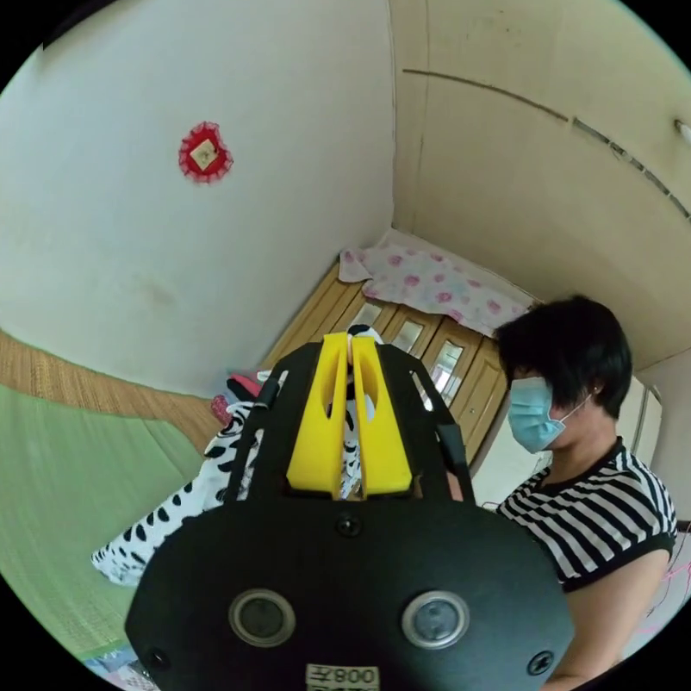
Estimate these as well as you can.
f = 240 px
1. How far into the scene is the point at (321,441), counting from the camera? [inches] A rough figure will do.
3 in
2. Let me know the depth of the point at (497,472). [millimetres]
1895 mm
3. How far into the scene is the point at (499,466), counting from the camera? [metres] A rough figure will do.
1.91 m
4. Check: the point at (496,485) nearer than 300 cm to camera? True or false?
True
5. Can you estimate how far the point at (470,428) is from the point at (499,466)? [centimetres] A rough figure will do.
50 cm
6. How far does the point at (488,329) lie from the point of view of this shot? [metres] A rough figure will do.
2.28 m
